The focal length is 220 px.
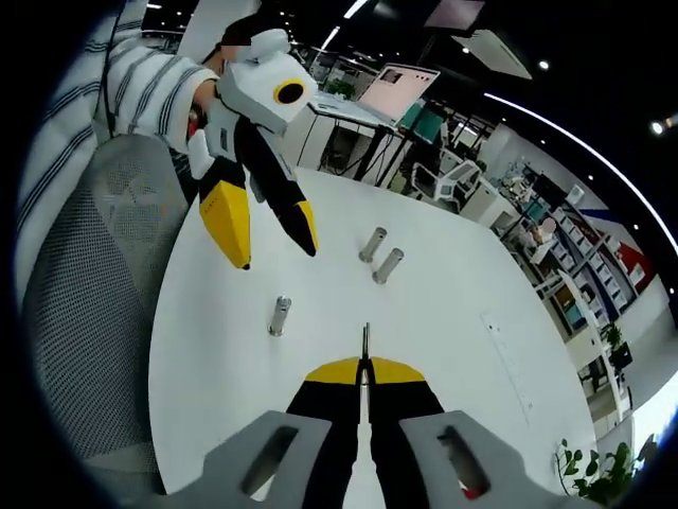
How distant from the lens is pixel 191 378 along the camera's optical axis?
153 millimetres

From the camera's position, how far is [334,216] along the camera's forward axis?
1.460 ft

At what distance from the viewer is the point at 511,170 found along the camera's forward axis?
14.409 ft

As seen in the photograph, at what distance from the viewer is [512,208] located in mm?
3061

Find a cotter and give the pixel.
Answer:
(366, 337)

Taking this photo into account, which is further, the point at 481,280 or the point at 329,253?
the point at 481,280

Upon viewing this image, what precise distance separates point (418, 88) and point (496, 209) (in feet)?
10.659

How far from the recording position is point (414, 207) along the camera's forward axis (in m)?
0.676

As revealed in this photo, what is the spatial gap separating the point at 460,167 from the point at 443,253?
5.683 ft

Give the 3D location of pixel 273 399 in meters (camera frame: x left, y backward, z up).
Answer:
(0.079, -0.181, -0.139)

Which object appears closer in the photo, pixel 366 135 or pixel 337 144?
pixel 366 135

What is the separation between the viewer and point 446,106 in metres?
1.440

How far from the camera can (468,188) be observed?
3258 mm

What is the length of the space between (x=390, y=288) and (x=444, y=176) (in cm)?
201.1

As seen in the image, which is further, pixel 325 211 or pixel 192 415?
pixel 325 211

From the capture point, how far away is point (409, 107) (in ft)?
1.744

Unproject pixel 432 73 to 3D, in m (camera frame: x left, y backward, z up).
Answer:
(-0.233, -0.461, 0.547)

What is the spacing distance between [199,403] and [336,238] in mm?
334
